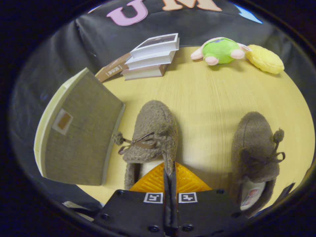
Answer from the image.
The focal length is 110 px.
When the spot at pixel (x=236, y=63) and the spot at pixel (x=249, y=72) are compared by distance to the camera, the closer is the spot at pixel (x=249, y=72).
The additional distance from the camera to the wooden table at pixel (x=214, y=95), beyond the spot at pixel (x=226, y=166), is 3.6 in.
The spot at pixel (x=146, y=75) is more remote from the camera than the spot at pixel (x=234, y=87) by 4.7 in.
